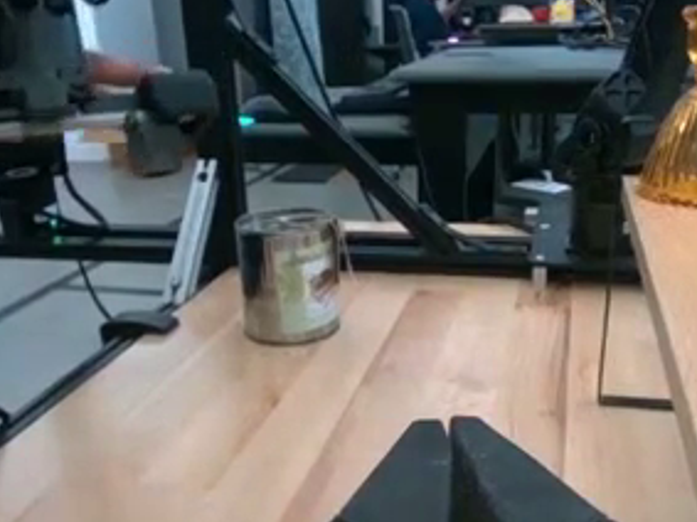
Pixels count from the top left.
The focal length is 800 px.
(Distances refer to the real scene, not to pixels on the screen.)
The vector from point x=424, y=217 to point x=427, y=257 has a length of thirty-eight millimetres.
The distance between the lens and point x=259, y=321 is six hundred twenty-six millimetres.
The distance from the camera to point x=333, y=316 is six hundred thirty-five millimetres.
